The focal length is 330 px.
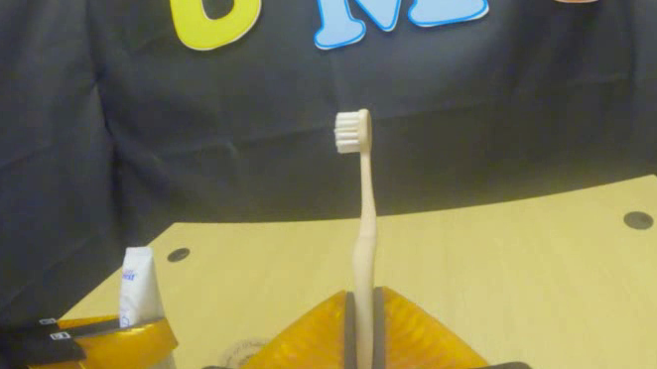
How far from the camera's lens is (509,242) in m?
0.386

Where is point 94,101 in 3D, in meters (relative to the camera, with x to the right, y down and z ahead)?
(-0.809, -0.315, 0.873)

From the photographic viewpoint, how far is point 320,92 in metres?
0.629

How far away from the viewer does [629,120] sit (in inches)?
16.22

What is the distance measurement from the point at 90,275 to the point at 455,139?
4.112ft

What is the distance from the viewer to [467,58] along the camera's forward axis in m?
0.491

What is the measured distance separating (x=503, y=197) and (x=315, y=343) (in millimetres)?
596

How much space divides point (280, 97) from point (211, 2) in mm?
330

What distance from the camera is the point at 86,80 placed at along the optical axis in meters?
0.854

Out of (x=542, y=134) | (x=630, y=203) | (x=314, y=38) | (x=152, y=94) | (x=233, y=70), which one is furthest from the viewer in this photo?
(x=152, y=94)

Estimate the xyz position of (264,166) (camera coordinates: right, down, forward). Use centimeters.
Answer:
(-15.0, -5.0, 76.0)

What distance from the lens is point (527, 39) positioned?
0.434 m

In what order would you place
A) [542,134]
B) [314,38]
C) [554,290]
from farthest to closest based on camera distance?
1. [314,38]
2. [542,134]
3. [554,290]

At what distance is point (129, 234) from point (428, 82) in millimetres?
1031

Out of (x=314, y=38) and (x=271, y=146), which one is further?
(x=271, y=146)

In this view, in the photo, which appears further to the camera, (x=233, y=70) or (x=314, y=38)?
(x=233, y=70)

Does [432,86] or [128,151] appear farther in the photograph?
[128,151]

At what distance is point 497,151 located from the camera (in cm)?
54.7

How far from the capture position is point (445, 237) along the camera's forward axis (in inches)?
17.64

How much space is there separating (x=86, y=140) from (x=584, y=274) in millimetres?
1314

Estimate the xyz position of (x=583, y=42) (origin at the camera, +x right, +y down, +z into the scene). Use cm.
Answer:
(44.2, -28.8, 39.3)

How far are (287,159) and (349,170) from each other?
148 mm

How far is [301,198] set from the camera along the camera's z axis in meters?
0.760
